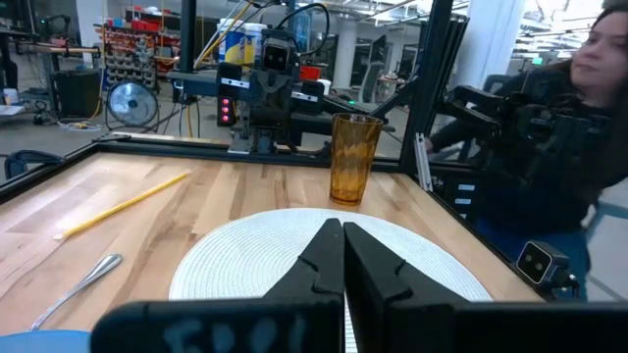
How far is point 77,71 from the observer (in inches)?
128.51

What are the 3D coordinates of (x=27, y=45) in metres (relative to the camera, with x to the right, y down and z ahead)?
(-2.907, -1.348, 3.172)

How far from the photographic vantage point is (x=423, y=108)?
74.3cm

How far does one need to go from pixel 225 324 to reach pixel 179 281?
1.020 ft

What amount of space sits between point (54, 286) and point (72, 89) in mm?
3788

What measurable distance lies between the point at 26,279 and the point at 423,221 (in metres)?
0.468

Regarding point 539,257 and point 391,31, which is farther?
point 391,31

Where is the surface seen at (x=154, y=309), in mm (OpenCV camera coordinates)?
(-18, 15, 35)

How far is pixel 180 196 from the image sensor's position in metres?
0.460

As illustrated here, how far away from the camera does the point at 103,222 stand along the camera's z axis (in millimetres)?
386

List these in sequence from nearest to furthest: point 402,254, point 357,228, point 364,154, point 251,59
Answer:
point 357,228 → point 402,254 → point 364,154 → point 251,59

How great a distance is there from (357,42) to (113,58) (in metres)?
2.623

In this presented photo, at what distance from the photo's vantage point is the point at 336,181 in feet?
1.695

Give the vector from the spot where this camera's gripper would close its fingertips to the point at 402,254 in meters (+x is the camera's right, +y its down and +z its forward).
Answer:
(0.096, 0.074, 0.282)

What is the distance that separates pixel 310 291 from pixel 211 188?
461 mm

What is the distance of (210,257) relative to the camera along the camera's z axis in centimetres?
34.7

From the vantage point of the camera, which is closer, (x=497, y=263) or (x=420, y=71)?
(x=497, y=263)

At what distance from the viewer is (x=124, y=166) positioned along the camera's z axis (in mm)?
528

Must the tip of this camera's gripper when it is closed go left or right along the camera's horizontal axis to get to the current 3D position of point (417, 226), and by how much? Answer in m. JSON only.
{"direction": "right", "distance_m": 0.136}

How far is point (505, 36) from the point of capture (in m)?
3.493

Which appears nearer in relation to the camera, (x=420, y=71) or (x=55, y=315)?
(x=55, y=315)

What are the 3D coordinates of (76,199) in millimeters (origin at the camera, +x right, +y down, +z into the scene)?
(-323, 27, 423)

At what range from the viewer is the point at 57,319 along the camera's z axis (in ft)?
0.848

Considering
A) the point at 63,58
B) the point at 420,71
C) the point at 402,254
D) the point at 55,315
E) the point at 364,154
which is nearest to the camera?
the point at 55,315

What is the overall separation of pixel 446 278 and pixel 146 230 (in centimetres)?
35.5

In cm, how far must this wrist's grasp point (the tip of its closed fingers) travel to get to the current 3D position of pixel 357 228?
1.2

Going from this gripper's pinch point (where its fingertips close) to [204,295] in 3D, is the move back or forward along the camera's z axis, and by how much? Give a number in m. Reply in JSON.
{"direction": "forward", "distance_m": 0.188}
